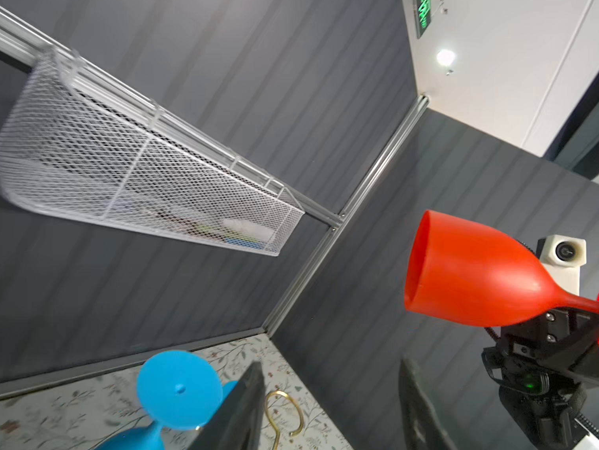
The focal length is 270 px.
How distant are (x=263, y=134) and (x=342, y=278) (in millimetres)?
553

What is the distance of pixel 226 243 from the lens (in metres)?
0.46

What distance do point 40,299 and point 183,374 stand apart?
1.089 feet

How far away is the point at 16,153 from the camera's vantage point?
0.26 metres

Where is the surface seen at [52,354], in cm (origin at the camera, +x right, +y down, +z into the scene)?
(-42.4, 21.1, 51.9)

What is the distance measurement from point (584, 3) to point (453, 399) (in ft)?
6.37

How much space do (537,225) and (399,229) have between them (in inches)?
14.40

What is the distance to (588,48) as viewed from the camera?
1356 millimetres

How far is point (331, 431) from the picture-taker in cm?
74.6

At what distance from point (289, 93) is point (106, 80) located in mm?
290

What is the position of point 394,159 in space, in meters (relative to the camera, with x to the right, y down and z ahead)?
(0.334, -0.214, 0.890)

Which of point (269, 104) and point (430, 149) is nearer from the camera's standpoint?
point (269, 104)

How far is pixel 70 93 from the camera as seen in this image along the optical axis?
0.25 metres

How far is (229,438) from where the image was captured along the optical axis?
0.07 metres

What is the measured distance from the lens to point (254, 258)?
2.473 ft

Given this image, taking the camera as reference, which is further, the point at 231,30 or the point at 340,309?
the point at 340,309

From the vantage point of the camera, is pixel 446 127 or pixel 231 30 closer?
pixel 231 30

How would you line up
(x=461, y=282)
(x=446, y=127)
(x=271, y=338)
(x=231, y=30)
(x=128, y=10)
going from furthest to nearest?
(x=271, y=338)
(x=446, y=127)
(x=231, y=30)
(x=128, y=10)
(x=461, y=282)

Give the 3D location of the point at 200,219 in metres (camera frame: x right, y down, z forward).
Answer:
(-0.149, -0.008, 0.432)

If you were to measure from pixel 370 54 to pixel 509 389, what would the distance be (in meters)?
0.65

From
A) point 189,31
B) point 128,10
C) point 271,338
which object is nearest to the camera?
point 128,10

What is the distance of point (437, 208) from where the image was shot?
0.78m

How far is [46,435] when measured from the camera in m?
0.45
